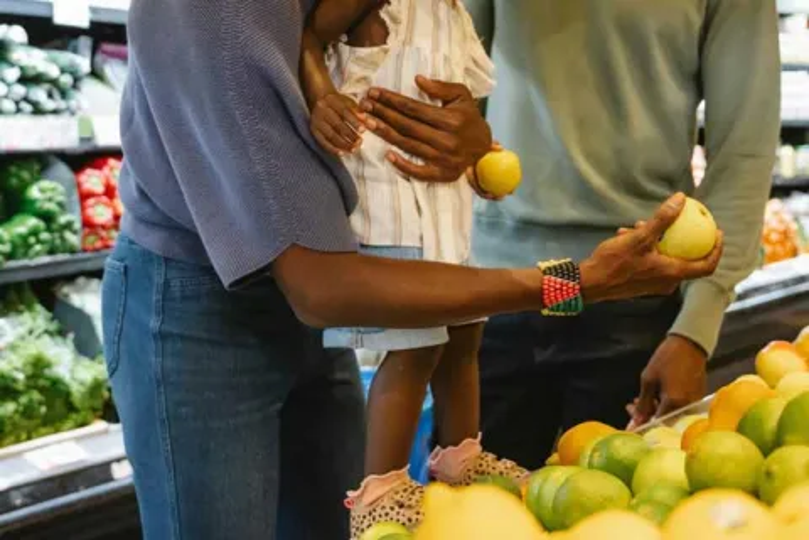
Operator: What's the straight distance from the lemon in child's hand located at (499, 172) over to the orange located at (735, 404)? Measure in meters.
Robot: That's roughly 0.4 meters.
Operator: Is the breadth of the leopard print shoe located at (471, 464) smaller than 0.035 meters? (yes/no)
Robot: No
